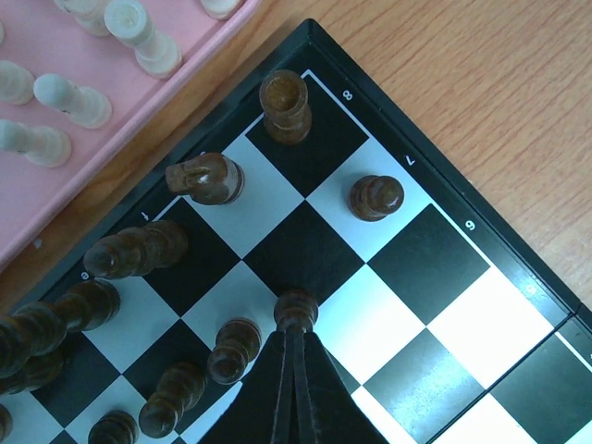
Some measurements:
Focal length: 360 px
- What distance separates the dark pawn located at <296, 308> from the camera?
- approx. 11.7 cm
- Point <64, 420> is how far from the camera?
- approx. 13.6 cm
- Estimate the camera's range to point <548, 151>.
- approx. 14.1 cm
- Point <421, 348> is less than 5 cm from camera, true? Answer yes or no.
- no
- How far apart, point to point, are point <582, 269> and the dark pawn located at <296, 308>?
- approx. 11.6 cm
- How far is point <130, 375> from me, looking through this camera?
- approx. 13.4 cm
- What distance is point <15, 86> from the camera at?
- approx. 13.9 cm
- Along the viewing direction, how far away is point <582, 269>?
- approx. 14.2 cm
